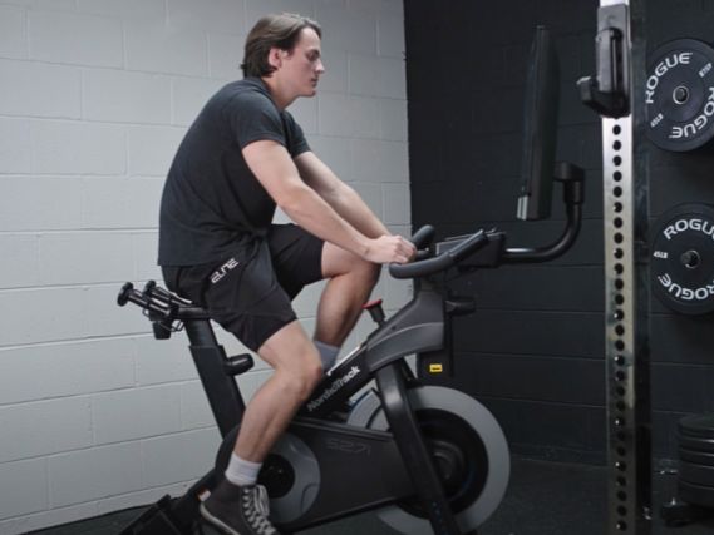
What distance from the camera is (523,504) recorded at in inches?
148

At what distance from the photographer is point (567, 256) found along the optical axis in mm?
4330

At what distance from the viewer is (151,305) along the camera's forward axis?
3.10m

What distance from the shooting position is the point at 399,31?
487cm

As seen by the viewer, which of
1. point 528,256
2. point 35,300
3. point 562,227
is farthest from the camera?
point 562,227

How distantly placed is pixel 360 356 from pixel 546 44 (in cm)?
126

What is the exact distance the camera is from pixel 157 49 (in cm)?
396

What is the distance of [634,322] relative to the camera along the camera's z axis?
1.85m

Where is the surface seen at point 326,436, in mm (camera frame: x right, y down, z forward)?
(-90, 508, 2975)

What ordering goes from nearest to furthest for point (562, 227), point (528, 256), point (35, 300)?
point (528, 256)
point (35, 300)
point (562, 227)

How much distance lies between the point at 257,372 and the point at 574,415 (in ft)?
4.61

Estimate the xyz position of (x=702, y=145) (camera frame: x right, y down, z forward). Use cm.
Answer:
(129, -46, 366)

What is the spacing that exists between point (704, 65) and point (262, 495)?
220 centimetres

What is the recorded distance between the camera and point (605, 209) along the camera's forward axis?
187 centimetres

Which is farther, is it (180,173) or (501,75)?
(501,75)

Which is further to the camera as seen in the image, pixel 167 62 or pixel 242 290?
pixel 167 62

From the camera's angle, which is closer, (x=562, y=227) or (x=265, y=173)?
(x=265, y=173)

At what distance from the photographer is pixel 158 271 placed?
156 inches

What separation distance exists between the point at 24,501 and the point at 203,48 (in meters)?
1.91

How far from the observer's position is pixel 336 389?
118 inches

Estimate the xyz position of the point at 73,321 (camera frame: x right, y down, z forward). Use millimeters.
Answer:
(-1047, 199, 3701)

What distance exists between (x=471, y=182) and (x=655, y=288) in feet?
3.92

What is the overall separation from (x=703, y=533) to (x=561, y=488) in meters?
0.76
